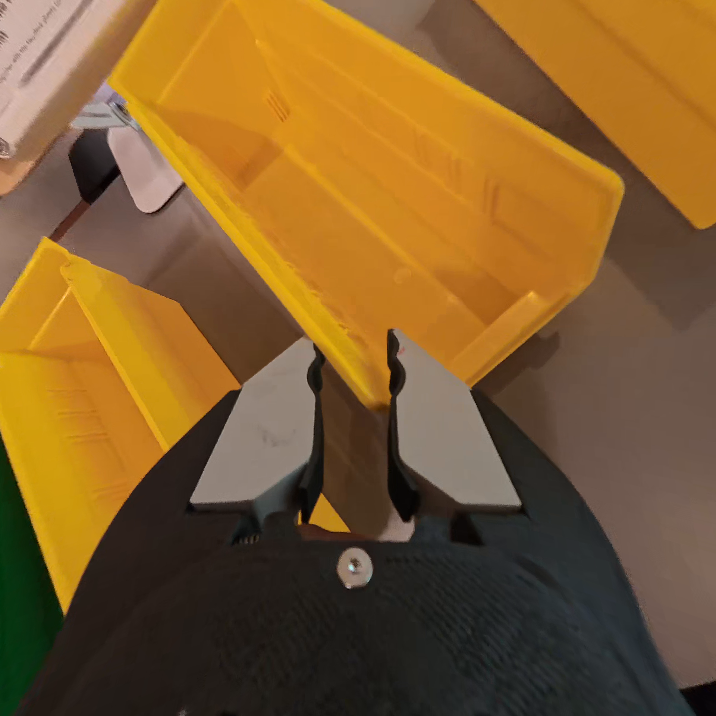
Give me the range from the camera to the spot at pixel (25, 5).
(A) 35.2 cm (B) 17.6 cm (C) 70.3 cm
B
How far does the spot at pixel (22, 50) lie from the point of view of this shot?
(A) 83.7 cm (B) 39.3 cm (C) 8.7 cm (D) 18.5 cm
D
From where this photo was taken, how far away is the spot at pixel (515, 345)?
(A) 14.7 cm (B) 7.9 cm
A
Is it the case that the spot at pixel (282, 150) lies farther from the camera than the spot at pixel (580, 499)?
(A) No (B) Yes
B
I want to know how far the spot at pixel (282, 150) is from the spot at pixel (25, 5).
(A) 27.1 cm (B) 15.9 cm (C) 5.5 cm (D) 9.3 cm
B
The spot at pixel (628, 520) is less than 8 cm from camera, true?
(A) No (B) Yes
A
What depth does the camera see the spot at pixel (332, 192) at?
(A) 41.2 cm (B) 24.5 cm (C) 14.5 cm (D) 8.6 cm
B
